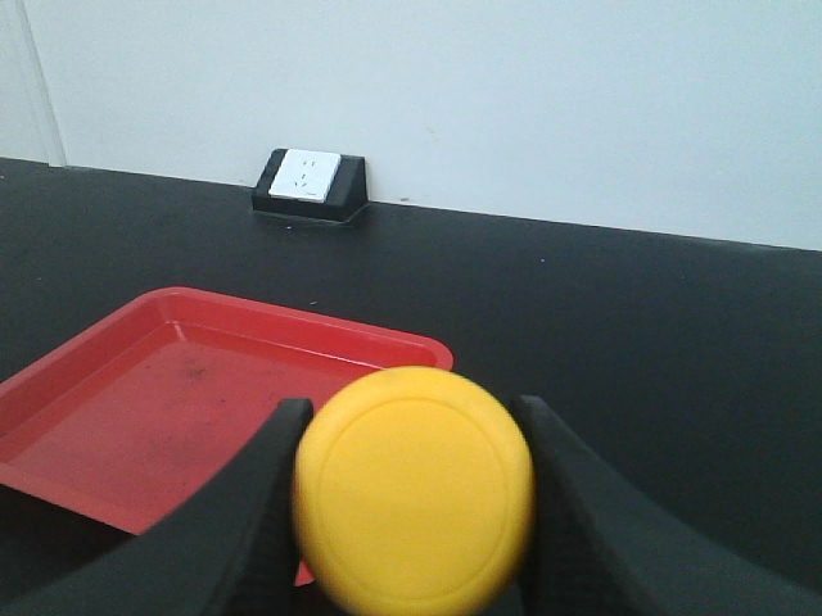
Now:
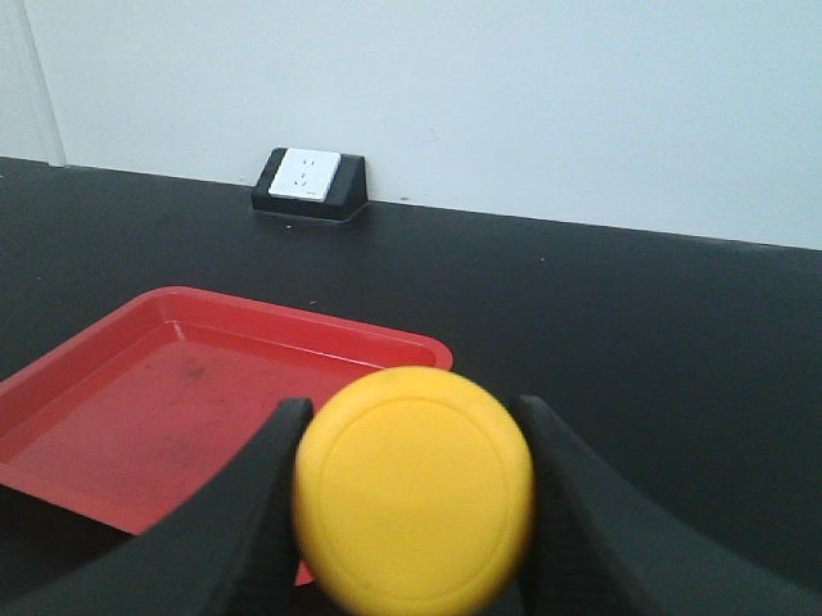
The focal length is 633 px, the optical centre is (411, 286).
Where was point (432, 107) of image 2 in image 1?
[431, 108]
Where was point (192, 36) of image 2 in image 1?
[192, 37]
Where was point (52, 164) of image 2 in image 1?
[51, 165]
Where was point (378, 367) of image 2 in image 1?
[378, 368]
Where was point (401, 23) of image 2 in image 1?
[401, 24]
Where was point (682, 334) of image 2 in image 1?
[682, 334]
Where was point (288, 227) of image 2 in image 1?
[288, 228]
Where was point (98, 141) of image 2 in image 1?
[98, 142]
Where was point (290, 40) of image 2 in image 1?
[290, 41]
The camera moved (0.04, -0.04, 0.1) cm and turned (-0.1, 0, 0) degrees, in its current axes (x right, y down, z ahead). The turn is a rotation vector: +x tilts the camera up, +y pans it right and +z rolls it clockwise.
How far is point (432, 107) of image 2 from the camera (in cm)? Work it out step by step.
Match in image 1: (431, 108)
Lens distortion: small
Without the rotation = (431, 108) rotated by (0.1, 0, 0) degrees = (431, 107)
Disparity in x = 431 − 432 = -1 px, too small to triangulate
Depth by eye ≈ 86.7 cm
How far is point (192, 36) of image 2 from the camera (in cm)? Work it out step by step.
Match in image 1: (192, 37)
Lens distortion: small
Without the rotation = (192, 37) rotated by (0.1, 0, 0) degrees = (192, 36)
Disparity in x = 192 − 192 = 0 px, too small to triangulate
Depth by eye ≈ 93.3 cm
